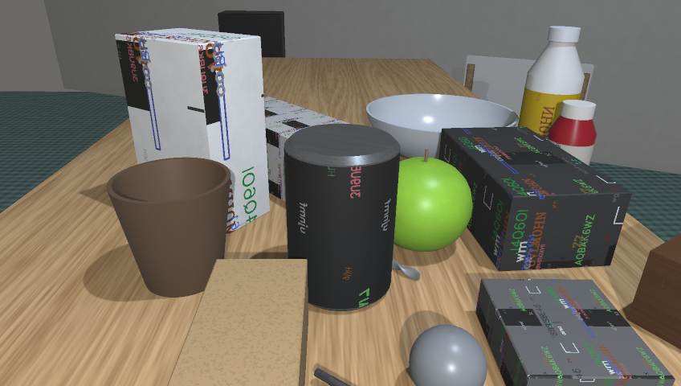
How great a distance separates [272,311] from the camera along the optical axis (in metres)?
0.24

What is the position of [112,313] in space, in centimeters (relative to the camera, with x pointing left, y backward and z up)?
(15.0, -30.9, -7.9)

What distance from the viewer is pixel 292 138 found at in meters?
0.30

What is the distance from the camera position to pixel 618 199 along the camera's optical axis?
34.3cm

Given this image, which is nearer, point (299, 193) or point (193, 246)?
point (299, 193)

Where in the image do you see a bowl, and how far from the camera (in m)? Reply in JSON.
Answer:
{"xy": [433, 118], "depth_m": 0.655}

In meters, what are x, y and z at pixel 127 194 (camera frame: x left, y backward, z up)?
(0.149, -0.328, -0.001)

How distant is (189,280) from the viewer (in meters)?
0.32

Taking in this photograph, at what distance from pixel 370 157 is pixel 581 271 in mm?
207

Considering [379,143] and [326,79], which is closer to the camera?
[379,143]

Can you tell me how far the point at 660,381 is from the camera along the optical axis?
0.23m

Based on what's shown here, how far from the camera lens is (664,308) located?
0.949 ft

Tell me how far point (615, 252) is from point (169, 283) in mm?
349

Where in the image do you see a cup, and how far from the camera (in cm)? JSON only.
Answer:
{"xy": [173, 227], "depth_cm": 29.4}

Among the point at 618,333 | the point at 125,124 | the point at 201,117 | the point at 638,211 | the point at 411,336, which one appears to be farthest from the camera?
the point at 638,211

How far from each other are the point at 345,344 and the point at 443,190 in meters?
0.13

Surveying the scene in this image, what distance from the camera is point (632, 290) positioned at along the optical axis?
1.116ft

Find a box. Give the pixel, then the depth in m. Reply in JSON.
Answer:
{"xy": [563, 335], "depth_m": 0.255}

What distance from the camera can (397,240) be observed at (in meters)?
0.36

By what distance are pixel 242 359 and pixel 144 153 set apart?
26.5cm
